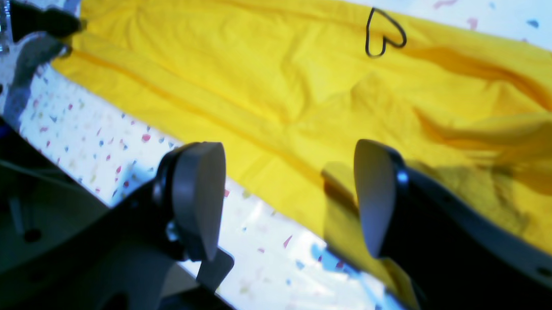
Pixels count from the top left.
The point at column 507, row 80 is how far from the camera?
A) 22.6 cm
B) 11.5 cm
A) 22.6 cm

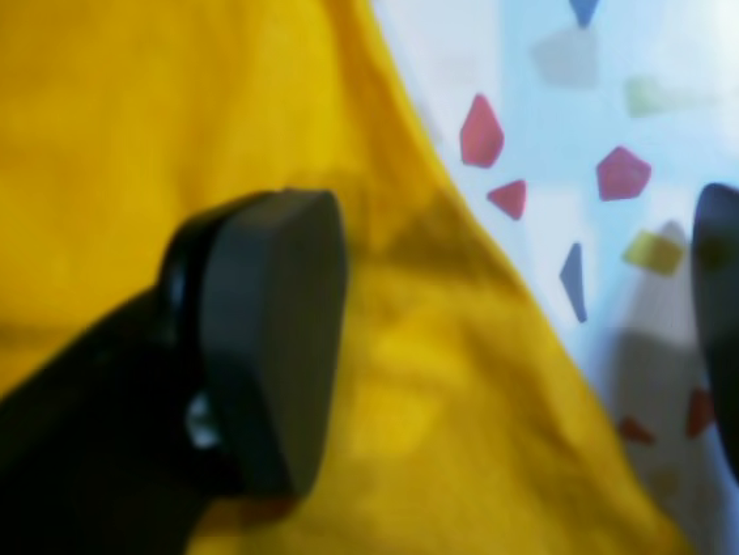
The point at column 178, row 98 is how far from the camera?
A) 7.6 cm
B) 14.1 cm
B) 14.1 cm

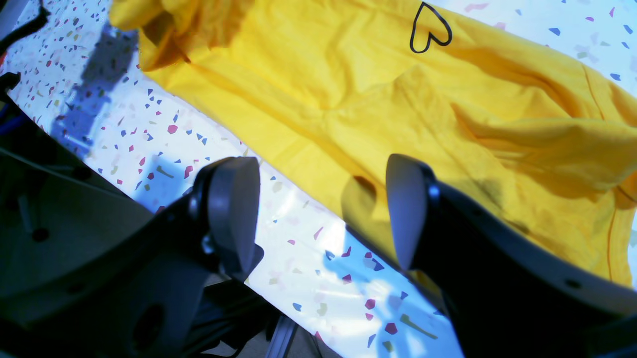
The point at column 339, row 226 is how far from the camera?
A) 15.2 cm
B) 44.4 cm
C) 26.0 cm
C) 26.0 cm

